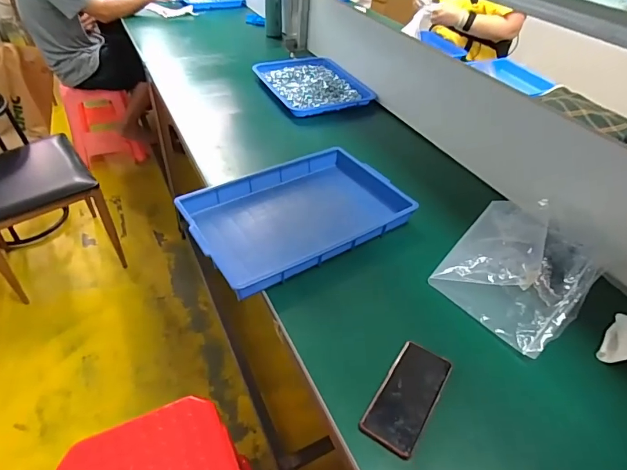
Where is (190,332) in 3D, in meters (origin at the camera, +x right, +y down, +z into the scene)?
(-0.473, 0.373, 1.590)

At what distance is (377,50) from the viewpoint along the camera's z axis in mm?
1370

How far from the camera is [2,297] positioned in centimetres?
170.3

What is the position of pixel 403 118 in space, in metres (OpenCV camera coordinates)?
(0.272, -0.353, 1.252)

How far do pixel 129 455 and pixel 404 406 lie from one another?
53.3 cm

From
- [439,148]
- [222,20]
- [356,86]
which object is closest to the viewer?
[439,148]

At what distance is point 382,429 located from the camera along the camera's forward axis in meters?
0.554

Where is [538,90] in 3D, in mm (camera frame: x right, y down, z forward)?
(796, -512, 1468)

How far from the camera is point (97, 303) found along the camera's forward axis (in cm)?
171.5

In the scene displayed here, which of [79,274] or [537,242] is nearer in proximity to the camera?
[537,242]

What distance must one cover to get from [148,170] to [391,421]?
2.355 metres

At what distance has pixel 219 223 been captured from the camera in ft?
2.826

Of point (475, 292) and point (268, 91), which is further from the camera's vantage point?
point (268, 91)

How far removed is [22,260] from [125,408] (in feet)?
3.221

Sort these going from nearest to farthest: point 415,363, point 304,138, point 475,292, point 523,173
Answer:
1. point 415,363
2. point 475,292
3. point 523,173
4. point 304,138

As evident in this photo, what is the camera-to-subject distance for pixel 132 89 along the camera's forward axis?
7.674ft

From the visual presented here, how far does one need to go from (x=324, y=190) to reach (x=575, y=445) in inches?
27.25

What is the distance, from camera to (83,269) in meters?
1.857

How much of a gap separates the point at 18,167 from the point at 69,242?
42.1cm

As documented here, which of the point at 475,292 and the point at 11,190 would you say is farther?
the point at 11,190

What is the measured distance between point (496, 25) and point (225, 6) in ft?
4.480

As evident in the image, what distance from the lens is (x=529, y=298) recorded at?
710 millimetres

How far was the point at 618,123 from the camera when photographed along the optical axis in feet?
3.847
